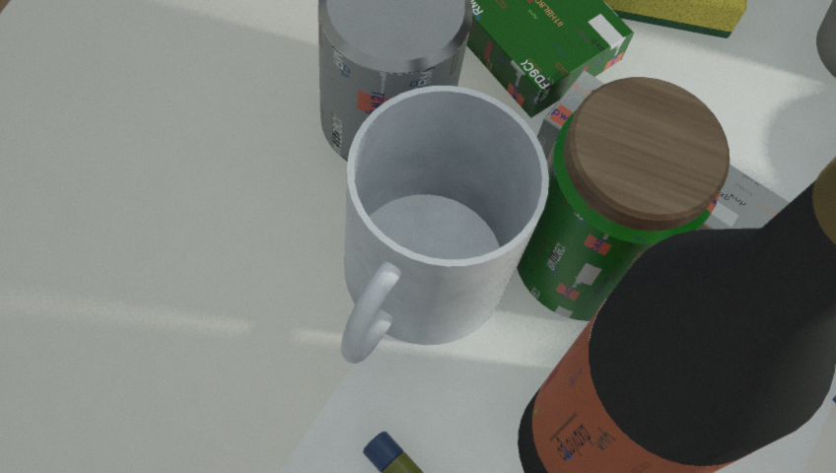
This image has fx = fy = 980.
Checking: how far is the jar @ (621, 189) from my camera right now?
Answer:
41.1 cm
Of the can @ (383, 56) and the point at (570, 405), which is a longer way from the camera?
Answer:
the can @ (383, 56)
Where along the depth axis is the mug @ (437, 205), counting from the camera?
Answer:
54.1 cm
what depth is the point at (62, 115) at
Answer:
55.0 cm
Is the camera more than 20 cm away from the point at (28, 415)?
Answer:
yes
